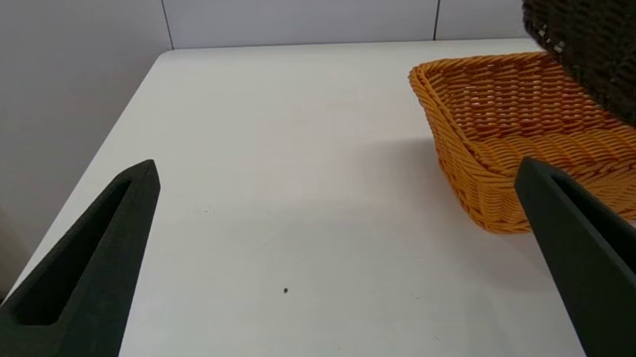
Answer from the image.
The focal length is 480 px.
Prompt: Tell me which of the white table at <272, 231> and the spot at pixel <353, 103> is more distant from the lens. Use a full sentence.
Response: Between the white table at <272, 231> and the spot at pixel <353, 103>, the more distant from the lens is the spot at pixel <353, 103>.

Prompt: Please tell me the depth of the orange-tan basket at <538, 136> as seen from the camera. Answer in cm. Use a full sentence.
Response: The estimated depth of the orange-tan basket at <538, 136> from the camera is 49.7 cm.

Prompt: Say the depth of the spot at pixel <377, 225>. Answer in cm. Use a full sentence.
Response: From where the picture was taken, the spot at pixel <377, 225> is about 41.5 cm away.

